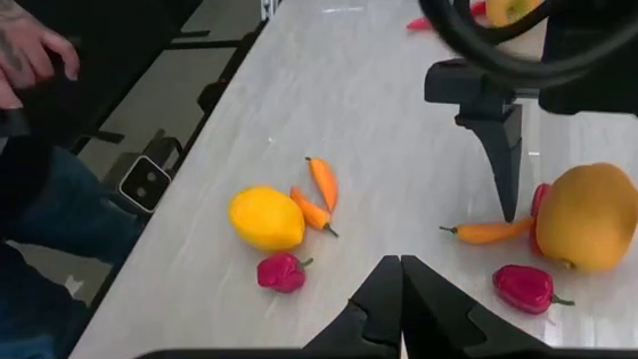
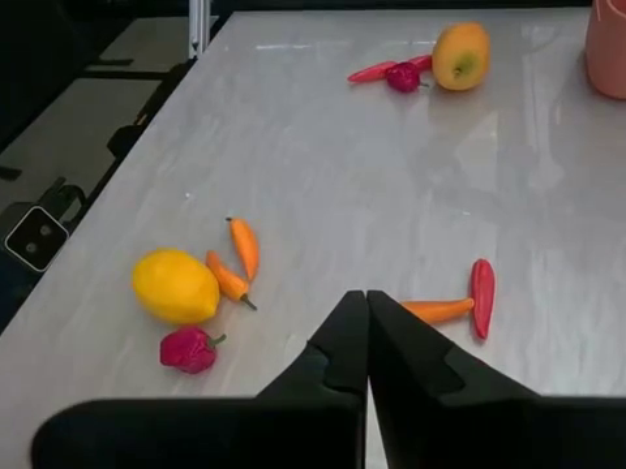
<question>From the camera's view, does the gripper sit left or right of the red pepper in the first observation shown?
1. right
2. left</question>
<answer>2. left</answer>
